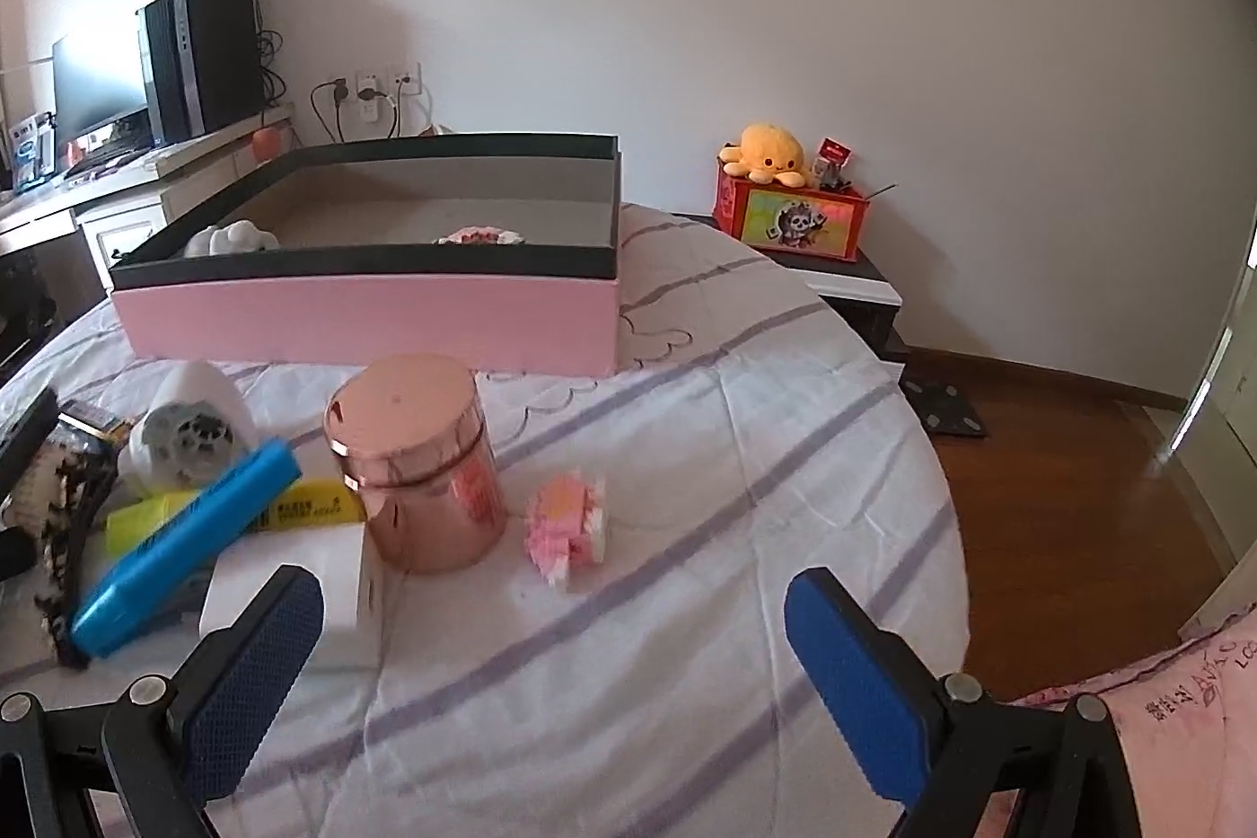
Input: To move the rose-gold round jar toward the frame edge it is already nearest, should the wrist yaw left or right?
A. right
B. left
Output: A
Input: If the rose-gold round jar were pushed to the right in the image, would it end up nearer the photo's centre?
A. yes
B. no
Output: A
